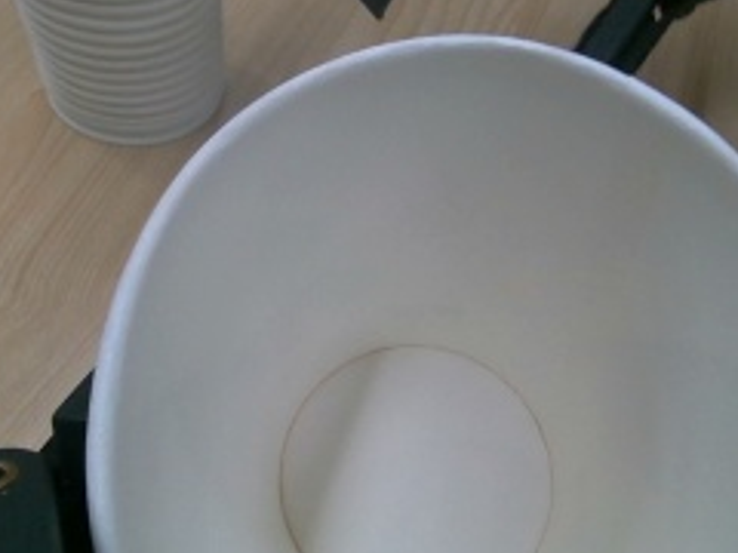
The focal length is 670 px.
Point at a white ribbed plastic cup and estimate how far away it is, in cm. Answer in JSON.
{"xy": [121, 16], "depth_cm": 21.6}
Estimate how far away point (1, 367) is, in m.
0.21
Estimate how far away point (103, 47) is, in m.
0.23
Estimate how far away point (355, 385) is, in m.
0.13
